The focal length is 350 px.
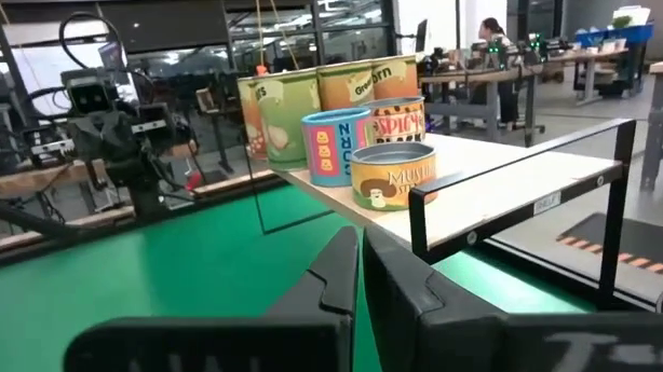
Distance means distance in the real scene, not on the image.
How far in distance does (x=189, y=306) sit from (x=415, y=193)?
29.1 cm

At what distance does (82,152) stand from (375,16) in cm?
456.5

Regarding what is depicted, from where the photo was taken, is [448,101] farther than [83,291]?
Yes

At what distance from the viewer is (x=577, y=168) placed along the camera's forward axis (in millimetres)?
257

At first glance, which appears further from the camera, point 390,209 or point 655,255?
point 655,255

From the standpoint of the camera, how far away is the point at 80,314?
0.386m

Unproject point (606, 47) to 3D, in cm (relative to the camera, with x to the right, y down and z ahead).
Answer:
(351.6, -176.8, 442.4)

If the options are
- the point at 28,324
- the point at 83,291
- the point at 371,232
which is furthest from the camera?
the point at 83,291

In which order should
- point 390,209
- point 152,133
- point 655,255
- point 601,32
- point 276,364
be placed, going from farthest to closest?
point 601,32, point 655,255, point 152,133, point 390,209, point 276,364

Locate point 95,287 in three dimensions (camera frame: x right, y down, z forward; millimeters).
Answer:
(-301, 129, 444)

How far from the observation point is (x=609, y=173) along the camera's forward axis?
267 mm

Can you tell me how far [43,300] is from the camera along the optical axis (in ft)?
1.379

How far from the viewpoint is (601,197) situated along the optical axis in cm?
226.8

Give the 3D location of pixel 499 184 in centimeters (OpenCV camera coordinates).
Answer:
(11.7, -0.1, 24.3)

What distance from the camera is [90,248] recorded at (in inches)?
21.87

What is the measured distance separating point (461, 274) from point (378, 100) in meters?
0.212

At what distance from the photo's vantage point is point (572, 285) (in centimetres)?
34.8

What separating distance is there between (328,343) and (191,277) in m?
0.446

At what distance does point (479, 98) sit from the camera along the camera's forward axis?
11.391 ft

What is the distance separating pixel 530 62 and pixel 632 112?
4.644 ft

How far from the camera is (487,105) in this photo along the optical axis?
3.311 meters

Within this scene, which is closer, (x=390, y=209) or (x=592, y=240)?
(x=390, y=209)

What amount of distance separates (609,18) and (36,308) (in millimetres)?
6093
